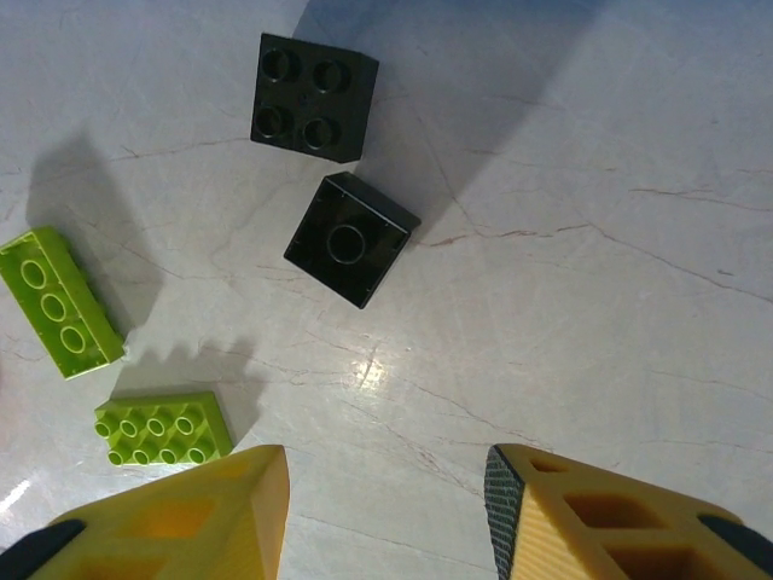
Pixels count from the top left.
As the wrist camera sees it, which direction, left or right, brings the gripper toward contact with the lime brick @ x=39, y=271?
left
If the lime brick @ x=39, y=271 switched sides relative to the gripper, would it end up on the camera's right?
yes
